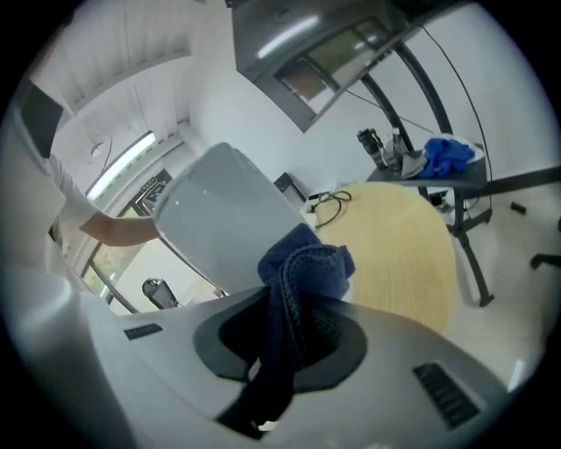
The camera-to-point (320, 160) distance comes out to 3.7 feet.
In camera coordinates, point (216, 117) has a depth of 4.6 feet.
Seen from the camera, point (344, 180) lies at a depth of 3.6 feet.
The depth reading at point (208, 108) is 4.4 feet.
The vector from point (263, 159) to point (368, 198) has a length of 5.0 feet.
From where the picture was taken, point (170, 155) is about 6.6 feet away.
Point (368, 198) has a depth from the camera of 0.9 feet.
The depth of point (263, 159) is 5.0 feet.
